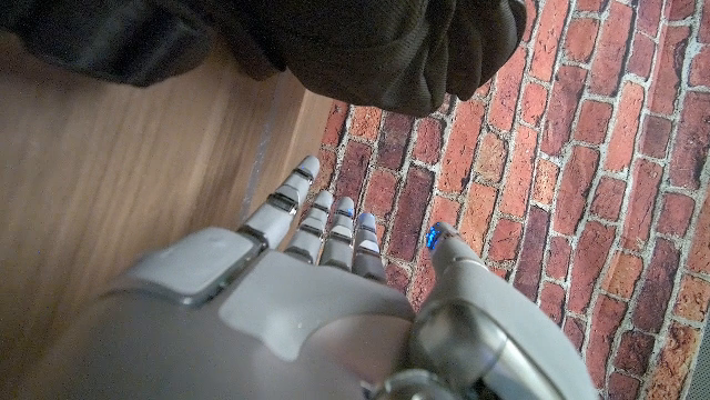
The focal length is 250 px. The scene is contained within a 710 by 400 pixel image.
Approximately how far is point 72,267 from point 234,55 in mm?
130

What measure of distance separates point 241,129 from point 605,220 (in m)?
0.723

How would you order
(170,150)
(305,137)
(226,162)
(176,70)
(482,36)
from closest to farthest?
(176,70), (170,150), (482,36), (226,162), (305,137)

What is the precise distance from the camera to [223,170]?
7.20 inches

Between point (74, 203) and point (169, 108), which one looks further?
point (169, 108)

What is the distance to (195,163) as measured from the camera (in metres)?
0.152

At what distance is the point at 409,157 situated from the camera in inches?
20.56

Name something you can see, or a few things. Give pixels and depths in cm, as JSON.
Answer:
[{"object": "backpack", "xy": [334, 46], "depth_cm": 11.4}]

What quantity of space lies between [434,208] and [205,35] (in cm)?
49.8

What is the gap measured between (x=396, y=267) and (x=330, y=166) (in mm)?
243

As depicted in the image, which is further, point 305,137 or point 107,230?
point 305,137

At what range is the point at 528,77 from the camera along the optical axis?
1.764 ft

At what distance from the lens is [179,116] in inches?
5.10

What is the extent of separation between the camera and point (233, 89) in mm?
170

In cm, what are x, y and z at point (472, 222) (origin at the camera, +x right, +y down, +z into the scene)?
(24.2, 2.8, 52.8)

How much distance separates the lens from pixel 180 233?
154 mm

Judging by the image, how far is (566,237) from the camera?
548 millimetres

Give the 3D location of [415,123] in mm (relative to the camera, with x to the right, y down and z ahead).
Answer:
(119, -165, 521)
